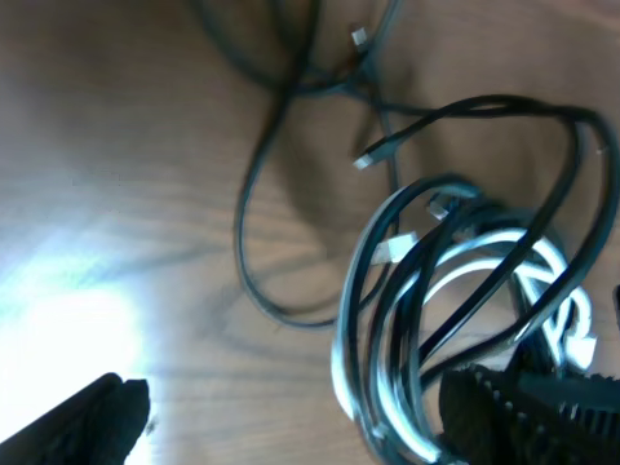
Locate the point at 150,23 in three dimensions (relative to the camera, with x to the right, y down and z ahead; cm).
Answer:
(-7.3, -9.5, 18.7)

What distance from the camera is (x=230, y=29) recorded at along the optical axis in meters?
0.20

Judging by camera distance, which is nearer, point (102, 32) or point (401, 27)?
point (102, 32)

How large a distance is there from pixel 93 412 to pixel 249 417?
0.21 metres

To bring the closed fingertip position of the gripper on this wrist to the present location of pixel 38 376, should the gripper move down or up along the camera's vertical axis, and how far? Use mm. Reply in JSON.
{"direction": "down", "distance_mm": 36}

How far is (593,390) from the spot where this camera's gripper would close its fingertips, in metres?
0.14

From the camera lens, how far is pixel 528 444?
62 mm

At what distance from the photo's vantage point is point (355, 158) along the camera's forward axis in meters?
0.25

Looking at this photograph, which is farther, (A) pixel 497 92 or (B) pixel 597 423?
(A) pixel 497 92

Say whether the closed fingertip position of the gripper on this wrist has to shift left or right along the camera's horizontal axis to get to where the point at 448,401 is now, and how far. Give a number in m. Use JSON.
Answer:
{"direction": "right", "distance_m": 0.034}

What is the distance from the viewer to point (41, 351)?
7.68 inches

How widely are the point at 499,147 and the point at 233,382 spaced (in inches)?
9.61

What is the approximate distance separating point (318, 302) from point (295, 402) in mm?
69

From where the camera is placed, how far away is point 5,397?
0.19 m

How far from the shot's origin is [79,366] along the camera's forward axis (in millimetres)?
205

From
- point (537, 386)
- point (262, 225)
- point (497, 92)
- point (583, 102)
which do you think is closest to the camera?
point (537, 386)

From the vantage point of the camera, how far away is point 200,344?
0.23 m

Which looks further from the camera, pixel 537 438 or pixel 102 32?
pixel 102 32

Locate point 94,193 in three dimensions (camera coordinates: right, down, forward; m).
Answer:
(-0.101, -0.018, 0.191)

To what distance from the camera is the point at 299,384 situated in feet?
0.89

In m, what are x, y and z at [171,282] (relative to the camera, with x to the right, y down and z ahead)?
(-0.073, 0.026, 0.218)

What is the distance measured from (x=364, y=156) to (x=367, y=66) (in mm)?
52

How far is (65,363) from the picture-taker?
0.661 ft

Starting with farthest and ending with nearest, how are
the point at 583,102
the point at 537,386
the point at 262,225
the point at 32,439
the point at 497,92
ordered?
the point at 583,102
the point at 497,92
the point at 262,225
the point at 537,386
the point at 32,439

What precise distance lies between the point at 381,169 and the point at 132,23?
6.21 inches

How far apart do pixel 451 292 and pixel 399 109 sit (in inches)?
5.60

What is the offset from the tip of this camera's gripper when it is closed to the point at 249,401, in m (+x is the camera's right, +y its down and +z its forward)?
(-0.032, 0.070, 0.162)
